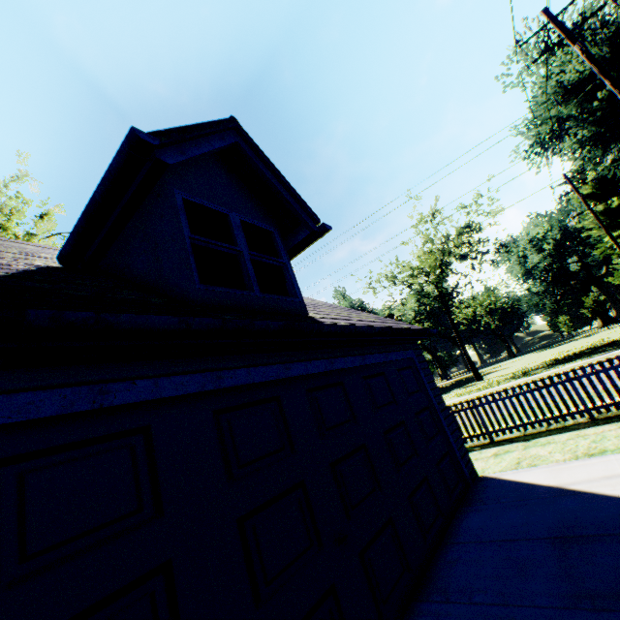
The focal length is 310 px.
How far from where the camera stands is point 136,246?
4.41 meters

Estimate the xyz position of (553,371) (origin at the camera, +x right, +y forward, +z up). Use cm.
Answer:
(1553, 1977, -392)

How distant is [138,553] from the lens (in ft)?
6.59

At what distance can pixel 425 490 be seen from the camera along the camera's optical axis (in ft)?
16.5

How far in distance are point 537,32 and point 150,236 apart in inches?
565

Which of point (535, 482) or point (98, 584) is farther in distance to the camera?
point (535, 482)

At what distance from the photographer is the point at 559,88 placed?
105ft

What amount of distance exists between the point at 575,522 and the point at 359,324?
3.89 metres

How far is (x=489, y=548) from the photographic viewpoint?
163 inches

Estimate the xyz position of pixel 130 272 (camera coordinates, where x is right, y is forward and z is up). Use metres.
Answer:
(-2.59, 4.47, 0.54)

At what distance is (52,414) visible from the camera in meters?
1.97

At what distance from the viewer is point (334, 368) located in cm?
459

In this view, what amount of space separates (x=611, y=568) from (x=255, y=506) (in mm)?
3638

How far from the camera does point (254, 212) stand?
5.29 meters

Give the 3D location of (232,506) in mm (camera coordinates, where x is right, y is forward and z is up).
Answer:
(-647, 2605, -1649)

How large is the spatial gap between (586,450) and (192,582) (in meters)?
7.53

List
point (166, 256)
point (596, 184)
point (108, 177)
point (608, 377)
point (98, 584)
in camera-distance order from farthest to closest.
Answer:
point (596, 184)
point (608, 377)
point (166, 256)
point (108, 177)
point (98, 584)

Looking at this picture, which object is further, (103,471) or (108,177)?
(108,177)

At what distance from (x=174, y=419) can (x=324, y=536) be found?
197cm

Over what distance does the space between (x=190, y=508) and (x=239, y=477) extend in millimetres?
497

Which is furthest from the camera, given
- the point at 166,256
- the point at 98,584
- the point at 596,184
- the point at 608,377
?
the point at 596,184

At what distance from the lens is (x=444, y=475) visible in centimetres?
579

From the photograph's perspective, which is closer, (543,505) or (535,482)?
(543,505)
